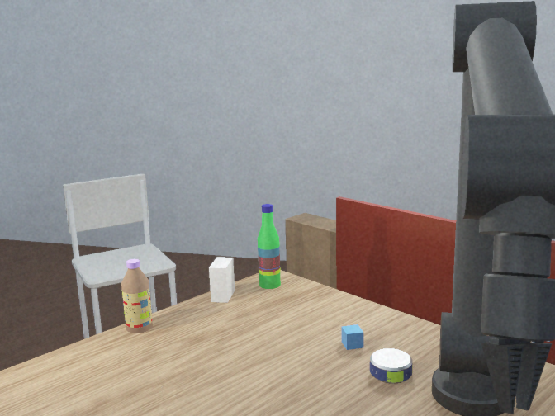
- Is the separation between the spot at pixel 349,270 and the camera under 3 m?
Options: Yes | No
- Yes
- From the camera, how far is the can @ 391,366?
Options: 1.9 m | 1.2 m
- 1.2 m
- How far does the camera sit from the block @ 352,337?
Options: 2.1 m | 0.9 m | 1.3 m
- 1.3 m
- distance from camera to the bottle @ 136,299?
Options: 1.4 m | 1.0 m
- 1.4 m
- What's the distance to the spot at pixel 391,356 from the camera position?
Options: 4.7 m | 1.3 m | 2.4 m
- 1.3 m
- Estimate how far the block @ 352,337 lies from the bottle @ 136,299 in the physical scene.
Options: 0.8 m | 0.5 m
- 0.5 m
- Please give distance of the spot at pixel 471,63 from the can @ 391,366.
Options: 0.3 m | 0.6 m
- 0.6 m
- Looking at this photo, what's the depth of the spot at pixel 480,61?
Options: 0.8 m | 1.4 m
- 0.8 m
